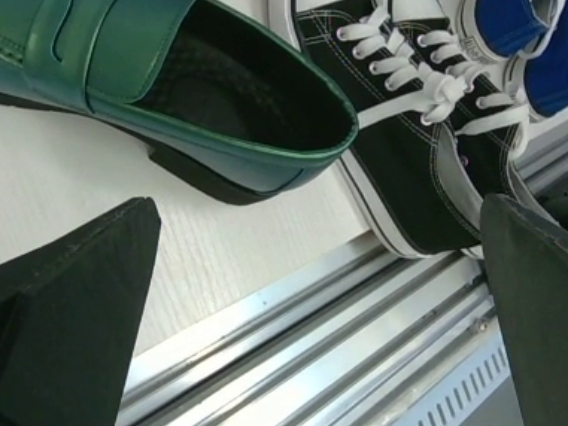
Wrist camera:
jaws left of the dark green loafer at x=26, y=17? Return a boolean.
false
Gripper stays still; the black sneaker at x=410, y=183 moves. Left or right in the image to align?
left
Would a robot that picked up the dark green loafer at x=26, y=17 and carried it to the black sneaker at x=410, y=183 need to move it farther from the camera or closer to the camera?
farther
